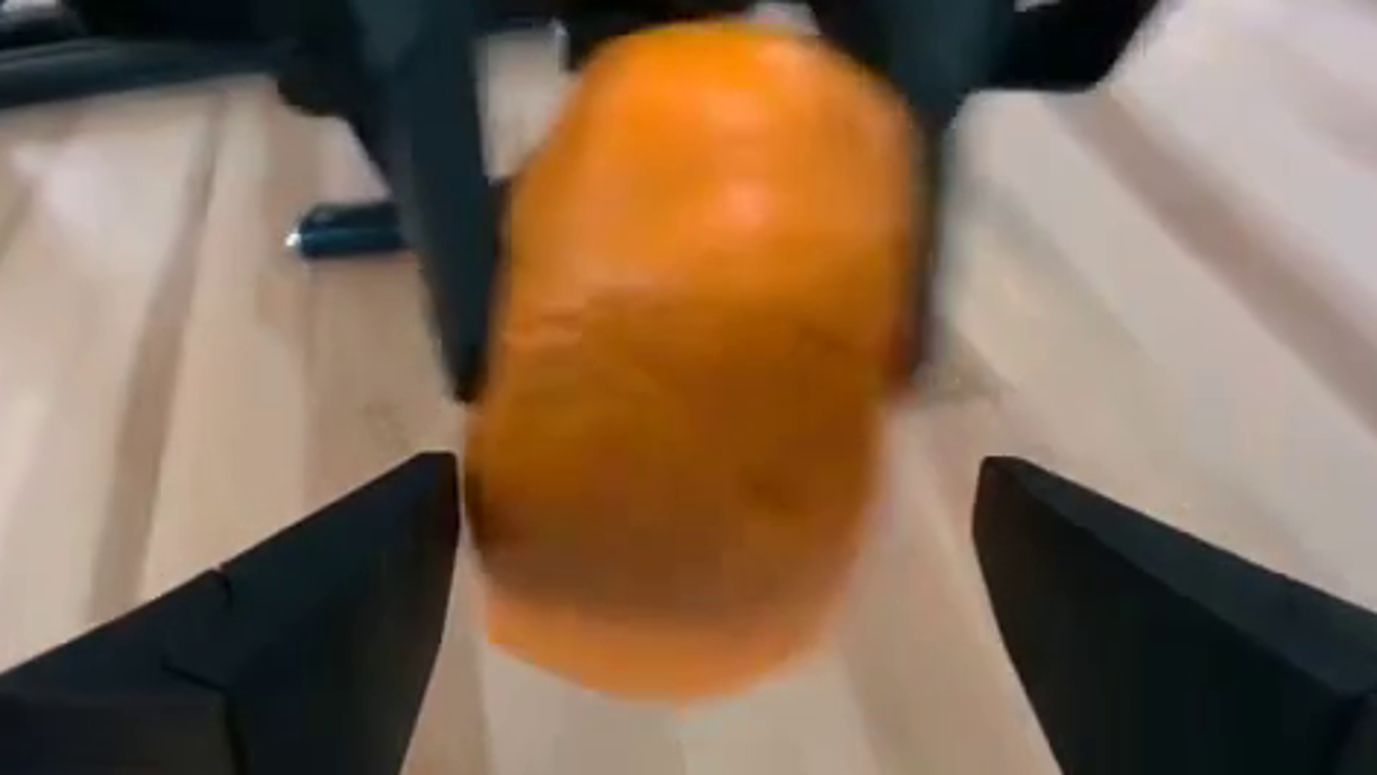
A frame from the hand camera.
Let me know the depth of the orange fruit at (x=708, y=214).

8.9 cm

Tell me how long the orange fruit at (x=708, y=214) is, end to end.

7.6 cm

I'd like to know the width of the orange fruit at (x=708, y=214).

4.0 cm

